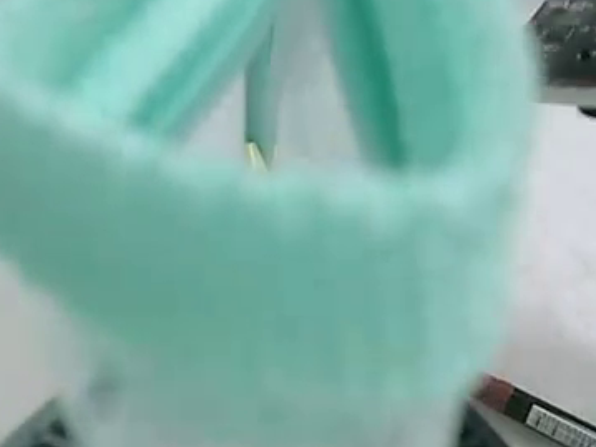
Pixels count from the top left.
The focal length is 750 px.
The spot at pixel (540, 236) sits 318 mm from the camera.
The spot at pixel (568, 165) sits 347 mm from the camera.
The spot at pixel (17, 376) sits 279 mm from the camera.
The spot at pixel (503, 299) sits 291 mm from the camera.
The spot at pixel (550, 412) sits 255 mm from the camera.
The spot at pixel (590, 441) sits 250 mm from the camera.
